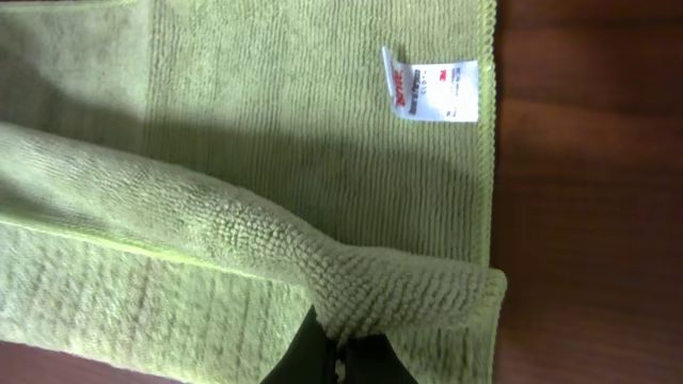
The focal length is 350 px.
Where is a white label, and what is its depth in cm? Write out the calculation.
Location: (432, 89)
Edge pixels: (387, 82), (478, 88)
Size in the image = √((478 - 387)² + (88 - 82)²) = 91 px
Physical size ≈ 3.3 cm
Depth = focal length × physical size / size in the image = 350 × 3.3 / 91 = 12.7 cm
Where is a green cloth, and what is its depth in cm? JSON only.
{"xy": [169, 267], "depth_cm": 14.2}
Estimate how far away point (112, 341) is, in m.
0.14
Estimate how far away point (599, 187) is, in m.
0.11
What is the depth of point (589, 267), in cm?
11.2
